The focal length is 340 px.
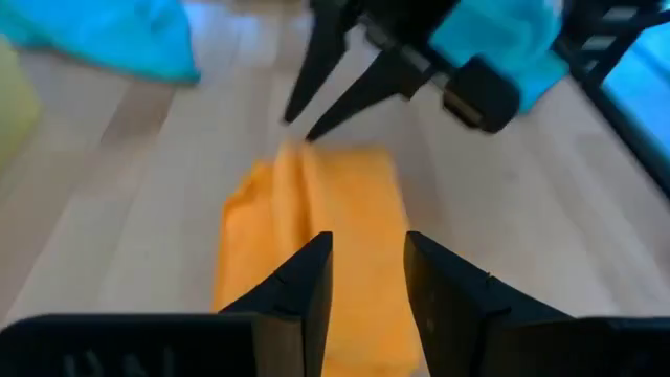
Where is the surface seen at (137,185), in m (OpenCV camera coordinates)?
(-0.152, -0.005, 0.256)

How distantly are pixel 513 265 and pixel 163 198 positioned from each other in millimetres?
253

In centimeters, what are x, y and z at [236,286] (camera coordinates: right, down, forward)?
(-5.7, 5.2, 18.8)

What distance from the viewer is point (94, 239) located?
0.23 meters

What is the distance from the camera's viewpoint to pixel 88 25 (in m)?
0.36

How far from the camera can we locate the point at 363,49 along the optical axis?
390 mm

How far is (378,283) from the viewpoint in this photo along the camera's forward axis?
19.3cm

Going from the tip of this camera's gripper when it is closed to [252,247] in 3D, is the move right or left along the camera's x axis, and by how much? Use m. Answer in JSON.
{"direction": "left", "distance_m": 0.061}

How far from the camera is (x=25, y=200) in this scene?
24.2 centimetres

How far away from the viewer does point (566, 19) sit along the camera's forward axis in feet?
1.69

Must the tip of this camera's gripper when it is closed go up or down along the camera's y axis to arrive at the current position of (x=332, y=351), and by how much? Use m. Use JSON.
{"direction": "down", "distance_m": 0.060}

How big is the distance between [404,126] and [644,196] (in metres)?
0.20

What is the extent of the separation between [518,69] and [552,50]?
0.228ft

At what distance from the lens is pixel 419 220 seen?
0.814 ft

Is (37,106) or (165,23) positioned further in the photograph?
(165,23)

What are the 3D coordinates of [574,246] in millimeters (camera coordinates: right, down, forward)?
(168, 39, 239)

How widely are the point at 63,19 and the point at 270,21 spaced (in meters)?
0.22

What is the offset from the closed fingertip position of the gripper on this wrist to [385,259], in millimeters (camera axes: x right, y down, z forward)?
(19, 21, 95)

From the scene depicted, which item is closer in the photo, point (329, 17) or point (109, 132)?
point (329, 17)

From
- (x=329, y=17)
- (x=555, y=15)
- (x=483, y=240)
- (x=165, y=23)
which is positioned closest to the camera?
(x=329, y=17)

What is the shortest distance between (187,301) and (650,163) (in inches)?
15.00

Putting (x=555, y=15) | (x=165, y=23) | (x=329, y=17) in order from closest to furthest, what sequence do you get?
1. (x=329, y=17)
2. (x=555, y=15)
3. (x=165, y=23)

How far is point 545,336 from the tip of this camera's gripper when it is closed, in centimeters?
6.7

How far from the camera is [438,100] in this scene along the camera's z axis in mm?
337

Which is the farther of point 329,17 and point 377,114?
point 377,114

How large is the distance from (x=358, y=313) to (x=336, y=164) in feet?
0.34

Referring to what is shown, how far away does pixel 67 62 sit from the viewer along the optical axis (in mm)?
348
